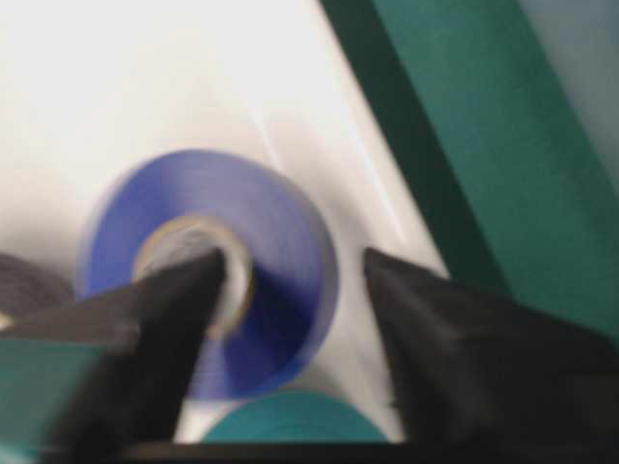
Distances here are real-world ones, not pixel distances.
Point column 321, row 156 and point column 353, row 312 are 5.4 cm apart.
Of point column 428, row 166 and point column 162, row 393, nearest the camera position is point column 162, row 393.
From where the picture was taken, point column 353, row 312 is about 21.6 cm away.
Point column 43, row 285 lies at roughly 18.9 cm from the camera.
Point column 321, row 156 is at a depth of 21.0 cm.
Out of point column 272, row 410 and point column 30, row 142, closest to the camera is point column 272, row 410.
Measured in 3D, the distance from point column 43, row 285 to point column 30, row 142 is 5.8 cm.
